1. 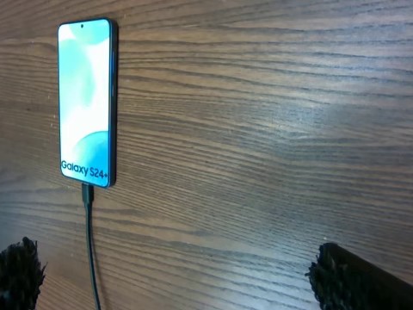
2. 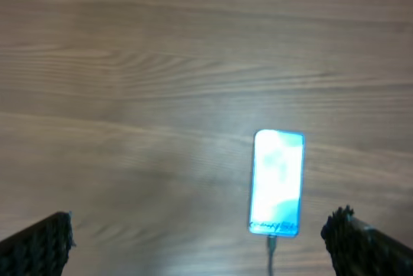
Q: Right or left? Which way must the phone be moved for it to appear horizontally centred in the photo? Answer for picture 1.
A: right
